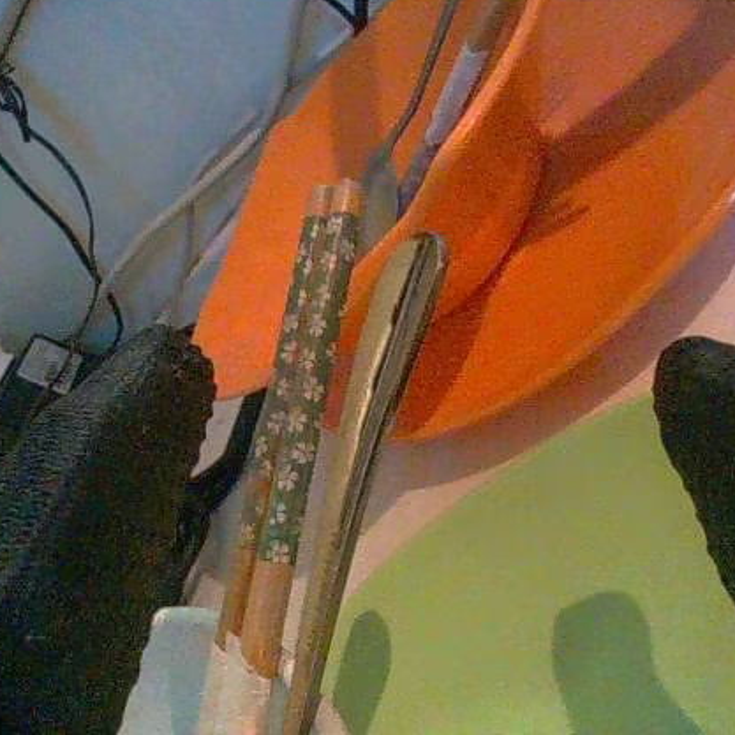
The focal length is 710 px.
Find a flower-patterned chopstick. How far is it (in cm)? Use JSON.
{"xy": [300, 425], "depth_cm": 12.7}
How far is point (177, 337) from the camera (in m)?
0.096
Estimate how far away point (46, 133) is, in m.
0.417
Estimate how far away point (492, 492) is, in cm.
17.2
